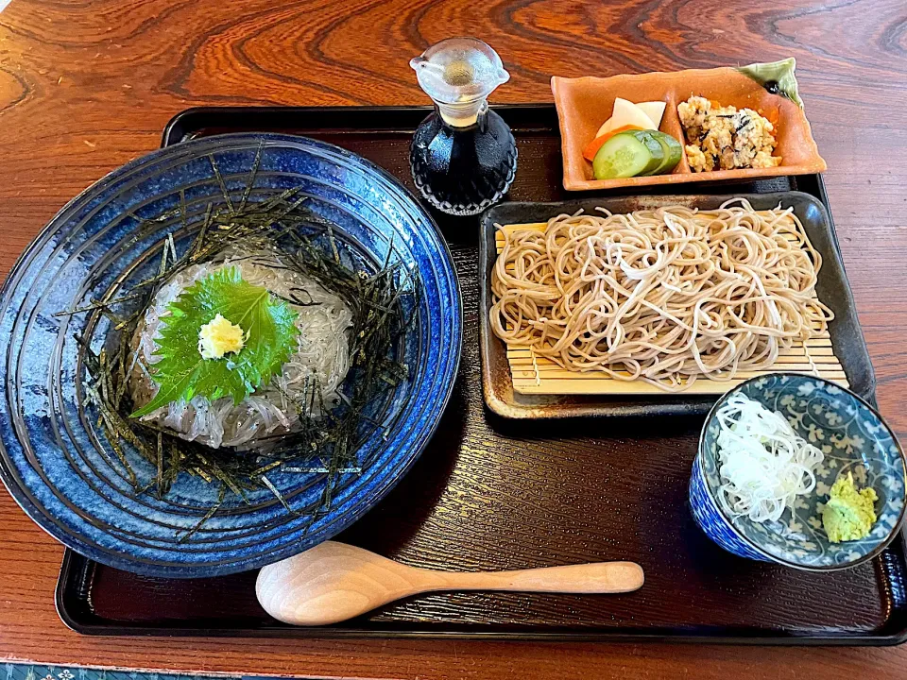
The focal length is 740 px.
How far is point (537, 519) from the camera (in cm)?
37.2
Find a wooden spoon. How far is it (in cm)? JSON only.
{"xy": [388, 581], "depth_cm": 35.3}
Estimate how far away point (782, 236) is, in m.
0.426
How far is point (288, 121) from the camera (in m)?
0.491
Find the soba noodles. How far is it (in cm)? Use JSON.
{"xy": [660, 293], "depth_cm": 41.1}
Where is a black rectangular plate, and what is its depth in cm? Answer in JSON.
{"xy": [663, 401], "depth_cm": 39.0}
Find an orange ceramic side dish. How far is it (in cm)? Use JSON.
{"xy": [674, 92], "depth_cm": 47.2}
